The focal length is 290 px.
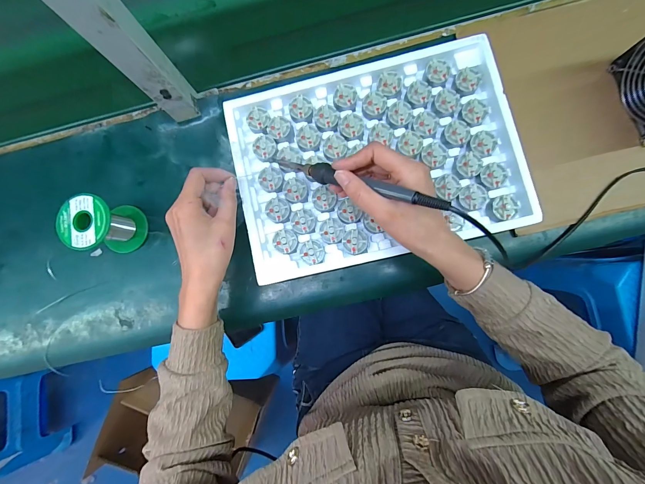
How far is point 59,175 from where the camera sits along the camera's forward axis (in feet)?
1.470

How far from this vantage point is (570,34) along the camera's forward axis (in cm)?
40.4

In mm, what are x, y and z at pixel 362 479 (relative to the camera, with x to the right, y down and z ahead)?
(27, 163, 199)

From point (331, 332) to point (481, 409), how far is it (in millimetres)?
320

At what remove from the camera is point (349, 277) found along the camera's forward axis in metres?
0.398

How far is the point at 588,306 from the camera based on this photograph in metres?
0.672

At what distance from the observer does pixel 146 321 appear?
0.412 meters

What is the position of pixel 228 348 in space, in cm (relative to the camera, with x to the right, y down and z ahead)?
(-20.9, 23.8, 64.3)

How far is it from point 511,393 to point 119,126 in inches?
23.25

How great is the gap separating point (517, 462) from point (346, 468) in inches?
4.49

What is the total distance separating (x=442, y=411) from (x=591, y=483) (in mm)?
100

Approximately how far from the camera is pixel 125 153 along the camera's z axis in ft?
1.461

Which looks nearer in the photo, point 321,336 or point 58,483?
point 321,336

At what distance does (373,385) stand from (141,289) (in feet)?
1.156

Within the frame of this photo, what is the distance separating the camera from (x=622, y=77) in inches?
14.82

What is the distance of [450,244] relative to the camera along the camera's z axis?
0.296 metres

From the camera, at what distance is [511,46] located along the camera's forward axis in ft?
1.355

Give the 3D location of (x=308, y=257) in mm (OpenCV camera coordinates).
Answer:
(-18, 19, 359)

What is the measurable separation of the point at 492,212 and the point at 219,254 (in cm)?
32.7

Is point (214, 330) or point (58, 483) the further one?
point (58, 483)

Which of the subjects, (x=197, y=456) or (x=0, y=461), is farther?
(x=0, y=461)

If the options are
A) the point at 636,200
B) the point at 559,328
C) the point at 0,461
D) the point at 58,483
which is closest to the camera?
the point at 559,328

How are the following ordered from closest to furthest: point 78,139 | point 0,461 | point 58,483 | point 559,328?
point 559,328
point 78,139
point 0,461
point 58,483
